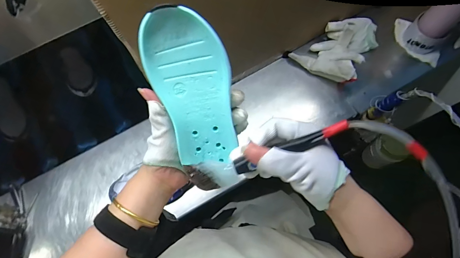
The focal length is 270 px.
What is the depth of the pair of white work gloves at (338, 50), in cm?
64.8
